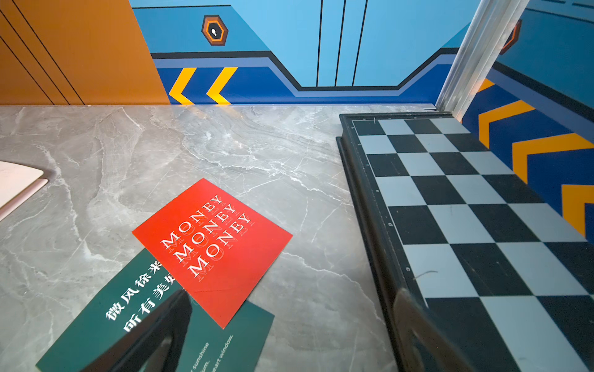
The vertical direction in the image that takes the gripper away from the dark green card at (217, 349) is up.
To place the checkerboard at (496, 262) at the red MONEY card at (215, 243), the robot would have to move it horizontally to the left in the image.
Moving the dark green card at (217, 349) over to the checkerboard at (496, 262) requires a horizontal shift in the frame to the right.
